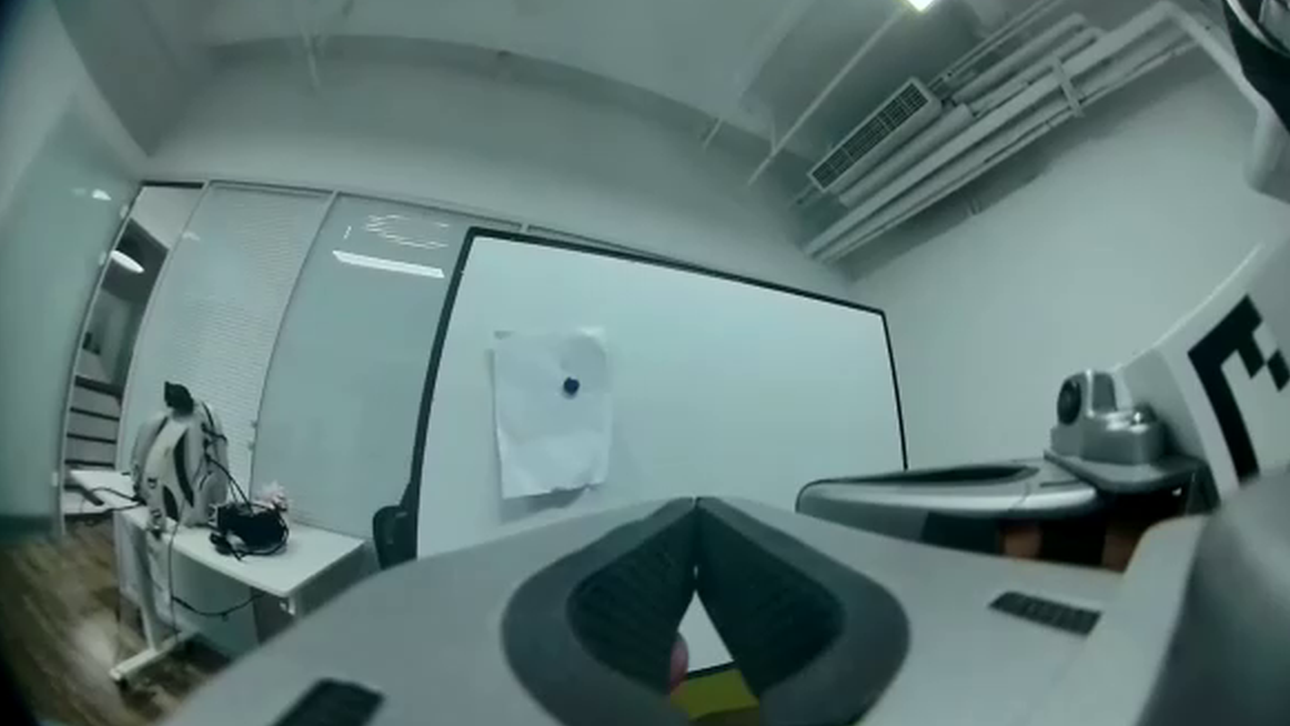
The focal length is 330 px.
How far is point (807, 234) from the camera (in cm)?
256.3
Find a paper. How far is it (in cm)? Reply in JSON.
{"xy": [549, 414], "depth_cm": 56.1}
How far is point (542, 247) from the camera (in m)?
0.66
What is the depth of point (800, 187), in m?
2.67
